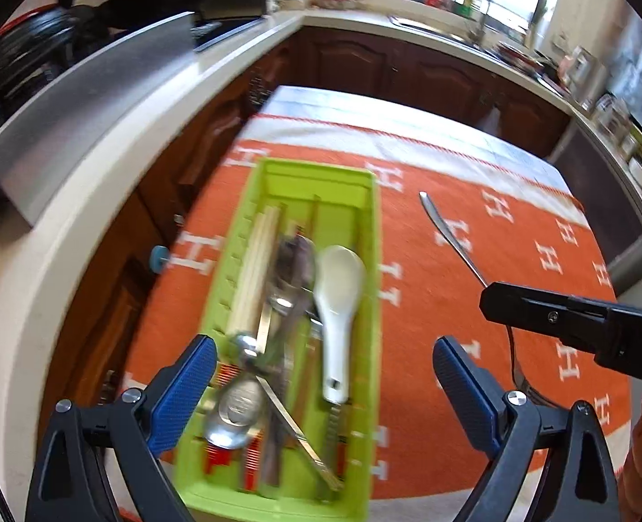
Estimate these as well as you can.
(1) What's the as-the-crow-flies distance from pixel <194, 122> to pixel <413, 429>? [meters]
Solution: 0.436 meters.
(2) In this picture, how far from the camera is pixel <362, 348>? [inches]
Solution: 7.5 inches.
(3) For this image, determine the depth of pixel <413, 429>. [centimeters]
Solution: 18.4 centimeters.
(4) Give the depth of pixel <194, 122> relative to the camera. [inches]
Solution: 12.8 inches.
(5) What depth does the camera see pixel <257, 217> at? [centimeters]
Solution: 26.9 centimeters.
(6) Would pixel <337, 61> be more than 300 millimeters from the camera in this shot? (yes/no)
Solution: Yes.
